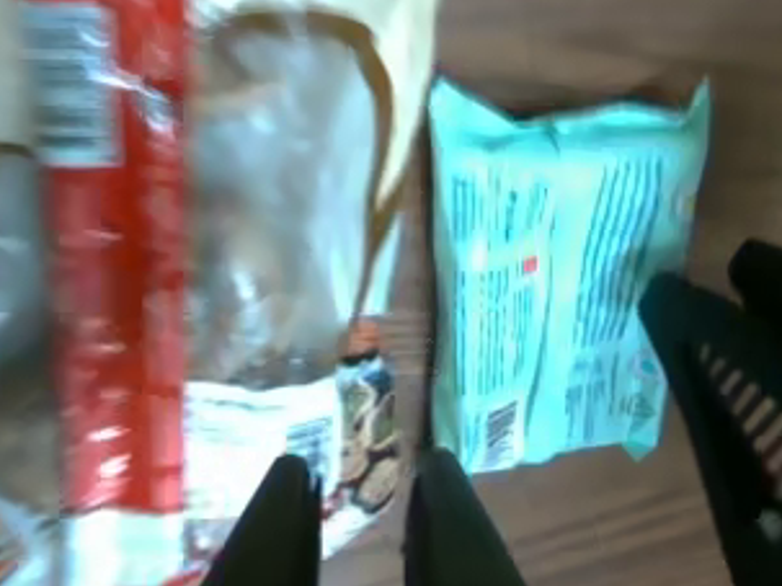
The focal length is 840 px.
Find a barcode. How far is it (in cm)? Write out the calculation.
Location: (70, 27)
Edges: (67, 4), (74, 167)
Size in the image = sqrt((74 - 67)^2 + (167 - 4)^2) = 163 px
Real size: about 3.2 cm
Distance from the camera = focal length * real size / size in the image = 840 * 3.2 / 163 = 16.5 cm
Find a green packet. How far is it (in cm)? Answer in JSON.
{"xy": [563, 187], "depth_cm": 21.4}
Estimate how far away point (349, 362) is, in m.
0.223
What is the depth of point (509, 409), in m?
0.245
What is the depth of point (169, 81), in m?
0.171
